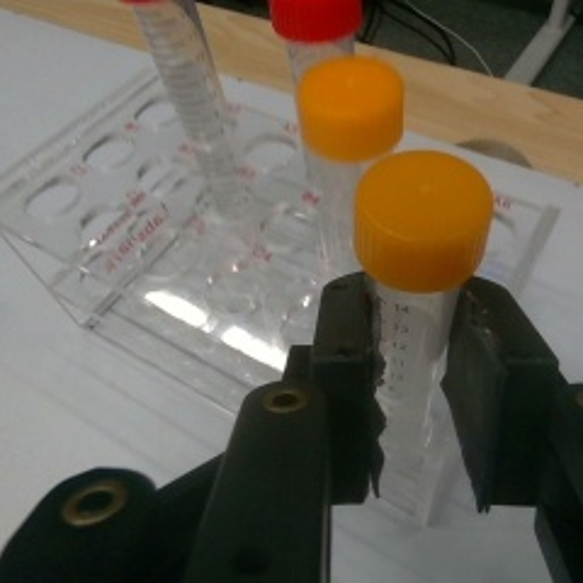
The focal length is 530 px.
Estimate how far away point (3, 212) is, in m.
0.156
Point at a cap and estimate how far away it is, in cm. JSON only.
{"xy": [421, 190], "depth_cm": 7.1}
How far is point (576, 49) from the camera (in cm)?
142.9
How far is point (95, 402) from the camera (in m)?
0.196
